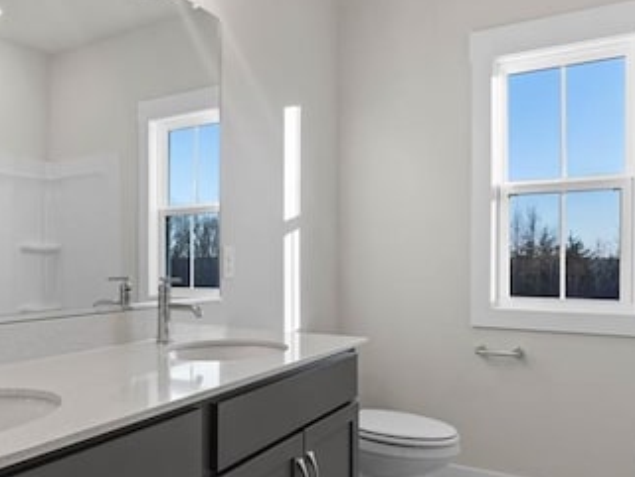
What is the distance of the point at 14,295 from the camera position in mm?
1408

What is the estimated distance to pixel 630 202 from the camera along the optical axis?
2.73 metres

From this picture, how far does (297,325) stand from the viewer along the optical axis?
2677 millimetres

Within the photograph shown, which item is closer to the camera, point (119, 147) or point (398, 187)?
point (119, 147)

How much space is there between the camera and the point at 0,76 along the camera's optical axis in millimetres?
1390

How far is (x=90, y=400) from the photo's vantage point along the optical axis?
1.02 metres

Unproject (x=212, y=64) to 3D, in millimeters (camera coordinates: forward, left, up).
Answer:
(2147, 394, 633)

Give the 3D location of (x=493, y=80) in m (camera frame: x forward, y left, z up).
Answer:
(2.90, -0.79, 0.72)

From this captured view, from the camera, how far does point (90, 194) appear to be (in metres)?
1.64

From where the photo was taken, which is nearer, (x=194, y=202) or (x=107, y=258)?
(x=107, y=258)

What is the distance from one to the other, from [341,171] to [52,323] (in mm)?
1960

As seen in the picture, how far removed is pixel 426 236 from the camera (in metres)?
3.00

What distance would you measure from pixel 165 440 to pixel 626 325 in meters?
2.24

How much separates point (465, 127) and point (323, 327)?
1.17 metres

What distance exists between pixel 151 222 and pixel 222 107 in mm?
567

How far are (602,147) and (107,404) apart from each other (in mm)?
2509

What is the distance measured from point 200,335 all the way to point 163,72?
901 mm

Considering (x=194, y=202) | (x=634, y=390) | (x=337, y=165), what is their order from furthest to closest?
(x=337, y=165)
(x=634, y=390)
(x=194, y=202)

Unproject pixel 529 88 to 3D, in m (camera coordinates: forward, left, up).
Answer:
(2.95, -0.96, 0.69)

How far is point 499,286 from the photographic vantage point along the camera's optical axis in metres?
2.93

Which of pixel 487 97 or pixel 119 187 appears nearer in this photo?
pixel 119 187

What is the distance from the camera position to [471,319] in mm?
2887

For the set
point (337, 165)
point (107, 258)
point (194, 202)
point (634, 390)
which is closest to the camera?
point (107, 258)
